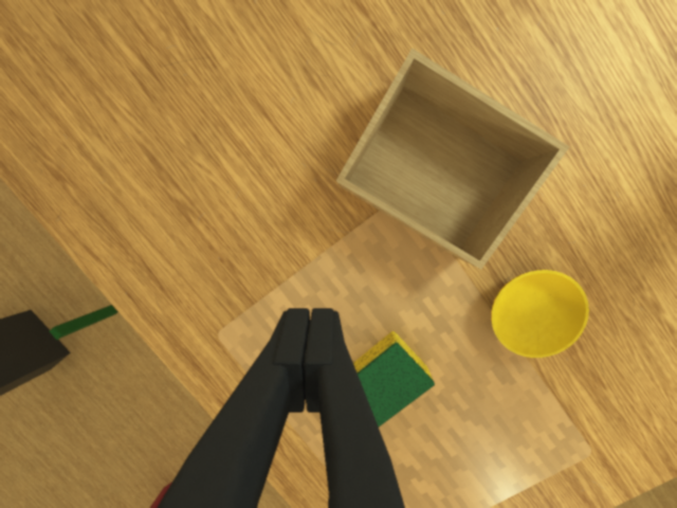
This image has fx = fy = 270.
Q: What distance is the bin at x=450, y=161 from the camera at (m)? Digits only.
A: 0.293
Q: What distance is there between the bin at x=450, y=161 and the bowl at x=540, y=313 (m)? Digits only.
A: 0.203
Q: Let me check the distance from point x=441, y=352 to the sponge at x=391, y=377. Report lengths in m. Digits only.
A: 0.074
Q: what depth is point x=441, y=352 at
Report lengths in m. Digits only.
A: 0.331
